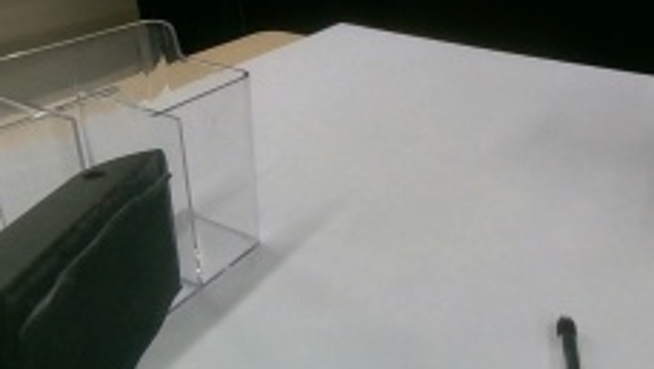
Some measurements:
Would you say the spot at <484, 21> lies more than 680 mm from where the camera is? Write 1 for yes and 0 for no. 1
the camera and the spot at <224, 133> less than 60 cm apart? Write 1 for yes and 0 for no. 1
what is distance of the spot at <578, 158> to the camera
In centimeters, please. 37.5 cm
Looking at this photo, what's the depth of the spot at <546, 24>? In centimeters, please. 118.3 cm
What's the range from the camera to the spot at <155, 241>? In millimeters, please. 88 mm
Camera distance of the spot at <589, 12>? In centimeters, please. 112.1 cm
